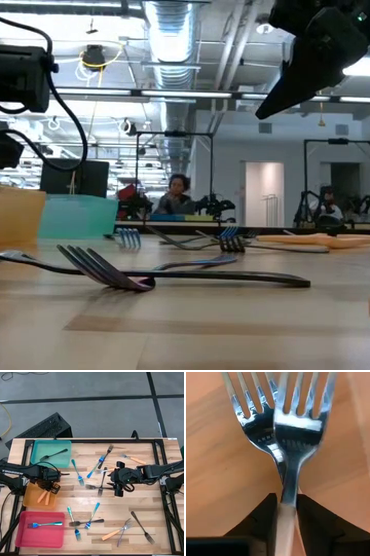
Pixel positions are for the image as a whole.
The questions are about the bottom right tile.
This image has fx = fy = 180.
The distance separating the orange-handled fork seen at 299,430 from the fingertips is 4 centimeters.
